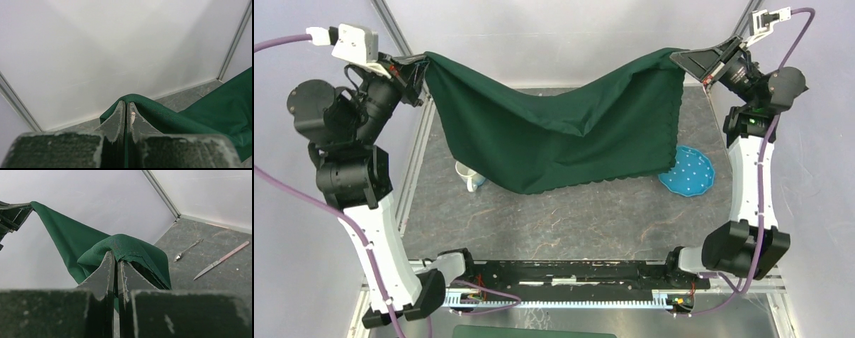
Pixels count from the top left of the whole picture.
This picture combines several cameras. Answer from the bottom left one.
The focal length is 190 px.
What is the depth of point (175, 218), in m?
1.140
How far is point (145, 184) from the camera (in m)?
1.034
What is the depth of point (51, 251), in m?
0.956
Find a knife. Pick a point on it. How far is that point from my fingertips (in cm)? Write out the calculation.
Where the fingertips would meet: at (117, 255), depth ≈ 15.0 cm
Knife: at (221, 260), depth ≈ 69.0 cm
Ahead = object depth - fingertip depth = 69.0 - 15.0 = 54.0 cm
Right of the fingertips ≈ 37.7 cm
Down from the fingertips ≈ 8.1 cm
Straight-line distance = √(ahead² + right² + down²) = √(54.0² + 37.7² + 8.1²) = 66.4 cm
